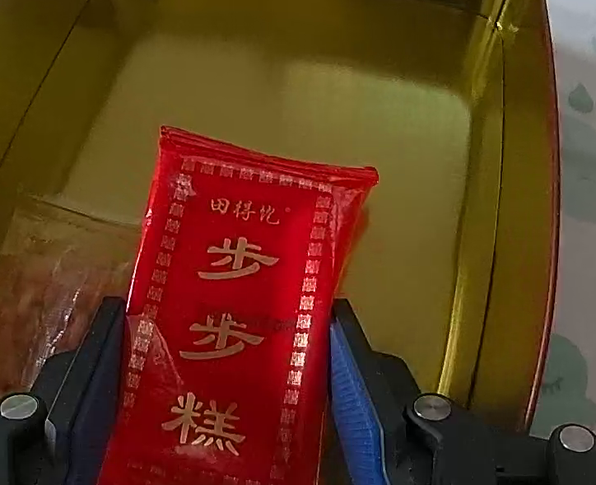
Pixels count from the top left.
(1) How long would a straight line from the red snack packet at (x=238, y=280) to the gold-lined tin at (x=534, y=82) be in mm?
Solution: 100 millimeters
(2) How far off is the red snack packet at (x=238, y=280) from whoever took this picture in mm?
Solution: 115 millimeters
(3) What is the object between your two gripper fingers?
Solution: It is a red packet with gold Chinese characters printed on it.
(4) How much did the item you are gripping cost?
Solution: I can't tell its price from the photo.
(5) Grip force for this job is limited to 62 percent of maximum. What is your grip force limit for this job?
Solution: My grip force limit is 62 percent of maximum.
(6) Depth to the gold-lined tin at (x=534, y=82), please. In mm, please.
Solution: 131 millimeters
(7) Am I right that the spot at (x=506, y=23) is closer to the camera than the spot at (x=421, y=379), or not?
Solution: no
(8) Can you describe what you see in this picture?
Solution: My black and blue gripper fingers are on either side of a red wrapped packet with gold Chinese writing, over a gold-lined container with another clear-wrapped item at the left.
